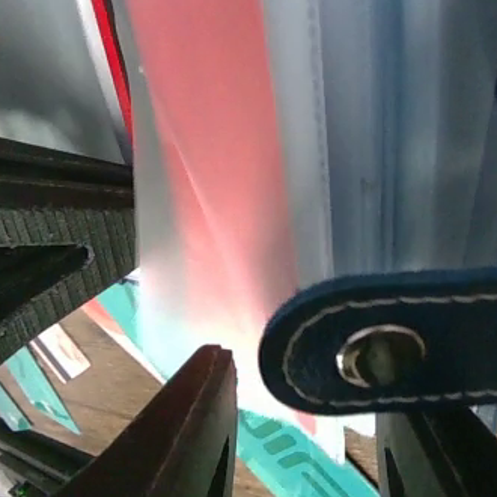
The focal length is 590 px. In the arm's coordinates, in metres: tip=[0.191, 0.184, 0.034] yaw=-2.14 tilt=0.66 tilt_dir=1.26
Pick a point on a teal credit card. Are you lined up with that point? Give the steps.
Teal credit card: at (324, 491)
Spot straight below the gripper: (384, 293)
Gap right in the image ≈ -0.012 m
Gap up in the image ≈ -0.089 m
Image right, in the arm's axes = (cos(yaw), sin(yaw)) = (cos(-2.14), sin(-2.14)) = (-0.539, -0.842)
Image up, in the arm's axes = (-sin(yaw), cos(yaw)) = (0.842, -0.539)
Move = gap right × image right + gap up × image up = -0.012 × (-0.539, -0.842) + (-0.089) × (0.842, -0.539) = (-0.068, 0.058) m
New position = tip + move = (0.191, 0.184) + (-0.068, 0.058) = (0.123, 0.242) m
Length of the move = √((-0.068)² + 0.058²) = 0.089 m
Lined up (within 0.02 m)? 0.089 ≥ 0.02, so no
